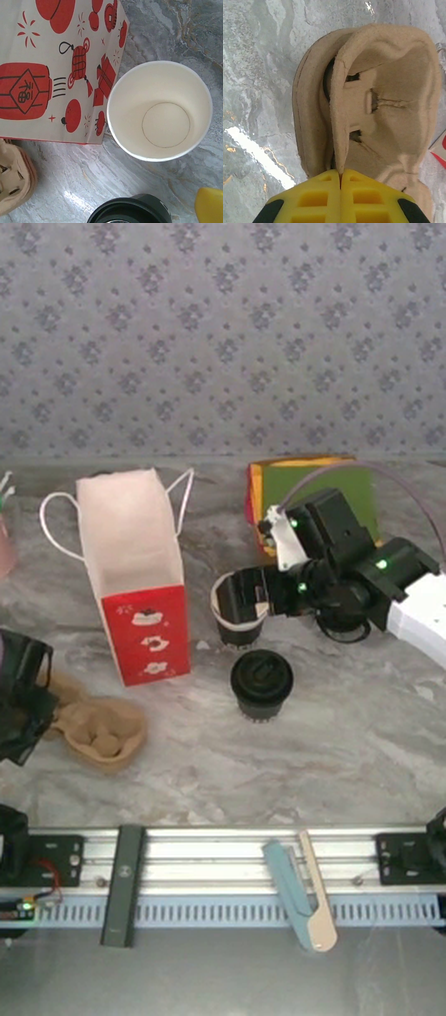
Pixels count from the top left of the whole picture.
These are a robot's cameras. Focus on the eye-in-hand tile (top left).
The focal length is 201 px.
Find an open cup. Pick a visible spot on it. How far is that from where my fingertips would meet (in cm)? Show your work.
Where the fingertips would meet: at (97, 198), depth ~ 9.3 cm
Open cup: at (159, 109), depth ~ 27.3 cm
Forward = object depth - fingertip depth = 27.3 - 9.3 = 18.0 cm
Right of the fingertips ~ 8.7 cm
Down from the fingertips ~ -5.4 cm
Straight-line distance = sqrt(forward**2 + right**2 + down**2) = sqrt(18.0**2 + 8.7**2 + (-5.4)**2) = 20.7 cm
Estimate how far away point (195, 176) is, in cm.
26.3
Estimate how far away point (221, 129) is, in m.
0.259
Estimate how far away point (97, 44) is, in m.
0.246
